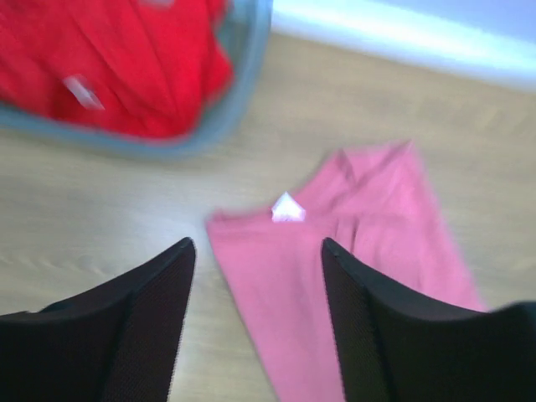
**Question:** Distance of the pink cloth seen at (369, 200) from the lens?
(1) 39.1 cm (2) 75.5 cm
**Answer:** (1)

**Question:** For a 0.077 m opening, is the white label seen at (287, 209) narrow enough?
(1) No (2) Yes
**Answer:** (2)

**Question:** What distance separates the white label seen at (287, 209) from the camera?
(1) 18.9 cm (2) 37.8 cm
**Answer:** (2)

